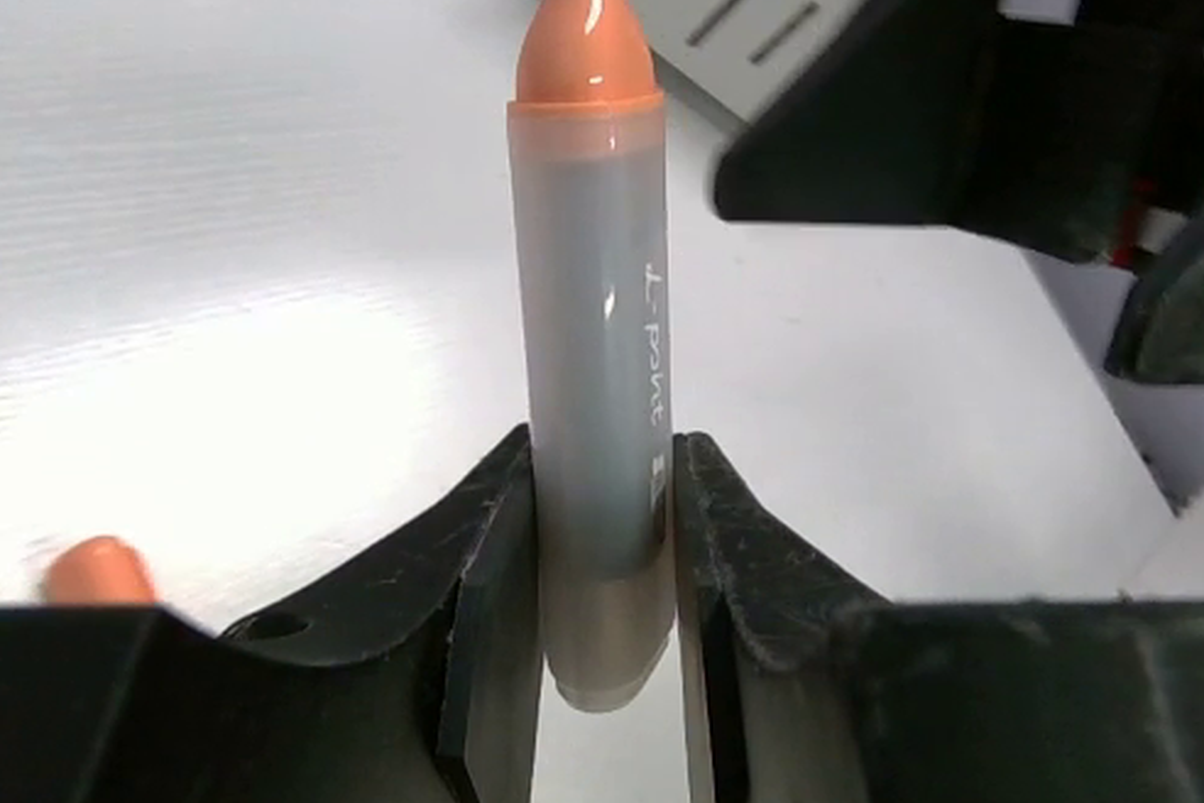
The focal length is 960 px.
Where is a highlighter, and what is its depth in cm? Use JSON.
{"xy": [586, 113], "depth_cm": 10.3}
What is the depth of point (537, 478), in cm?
12.5
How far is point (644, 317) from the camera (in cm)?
11.5
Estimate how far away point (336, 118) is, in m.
0.387
